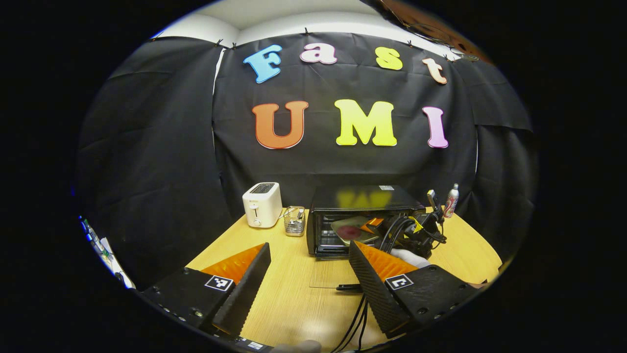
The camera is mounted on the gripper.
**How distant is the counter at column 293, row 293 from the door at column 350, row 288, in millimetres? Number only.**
133

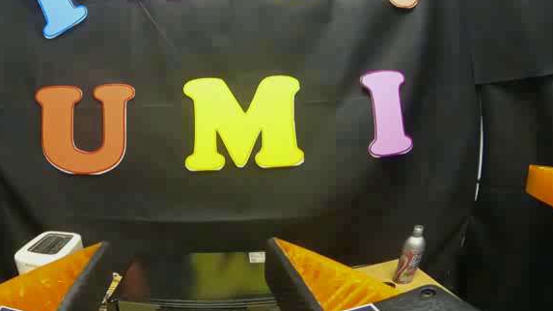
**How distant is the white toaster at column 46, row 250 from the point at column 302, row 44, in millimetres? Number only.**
903

